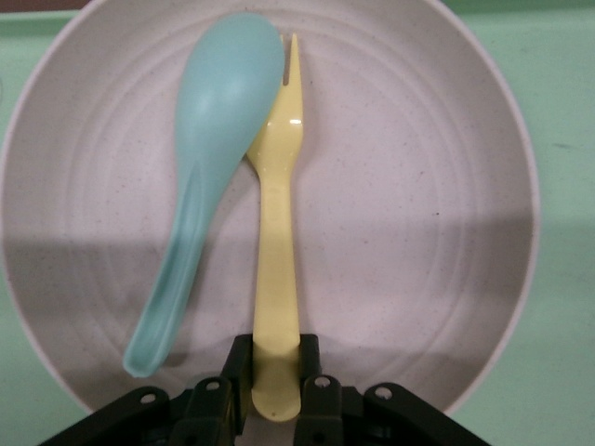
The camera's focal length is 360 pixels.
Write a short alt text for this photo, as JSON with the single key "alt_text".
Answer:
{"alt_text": "A blue spoon and a yellow fork on a pale speckled plate, with black gripper jaws around the fork's handle"}
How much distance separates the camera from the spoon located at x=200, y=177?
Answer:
around 14.8 cm
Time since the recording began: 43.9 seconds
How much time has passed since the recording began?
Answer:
43.9 seconds have passed since the recording began.
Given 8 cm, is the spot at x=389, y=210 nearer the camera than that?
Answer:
no
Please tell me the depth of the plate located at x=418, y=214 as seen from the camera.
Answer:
around 15.7 cm
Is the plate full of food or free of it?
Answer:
Free of food
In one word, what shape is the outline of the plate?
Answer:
Round
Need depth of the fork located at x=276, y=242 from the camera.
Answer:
around 15.2 cm
